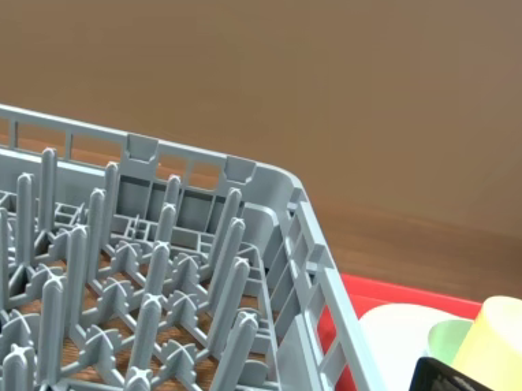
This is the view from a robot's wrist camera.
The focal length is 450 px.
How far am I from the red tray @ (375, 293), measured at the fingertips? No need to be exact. 15 in
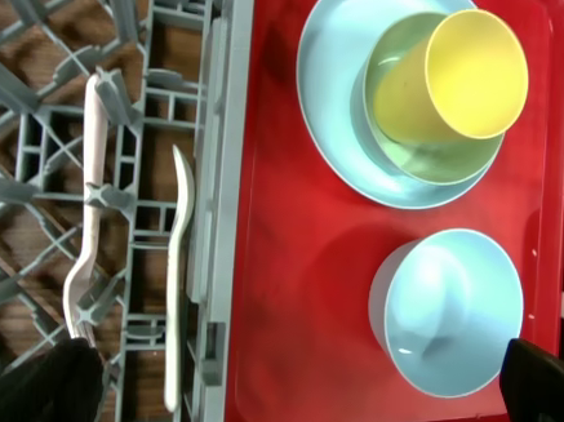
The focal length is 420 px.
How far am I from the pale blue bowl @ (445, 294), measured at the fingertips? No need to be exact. 11 in
